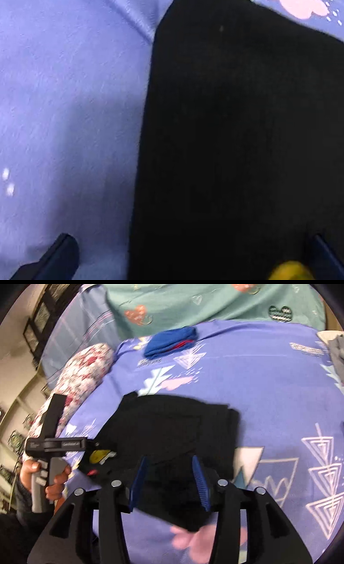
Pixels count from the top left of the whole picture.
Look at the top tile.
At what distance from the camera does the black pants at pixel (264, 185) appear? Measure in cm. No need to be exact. 11cm
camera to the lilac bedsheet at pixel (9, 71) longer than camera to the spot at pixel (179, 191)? yes
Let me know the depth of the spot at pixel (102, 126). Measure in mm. 144mm
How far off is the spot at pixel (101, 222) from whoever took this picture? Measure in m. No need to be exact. 0.12m
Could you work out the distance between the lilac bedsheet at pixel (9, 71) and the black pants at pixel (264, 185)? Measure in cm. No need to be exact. 15cm
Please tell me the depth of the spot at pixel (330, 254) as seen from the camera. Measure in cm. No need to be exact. 8cm
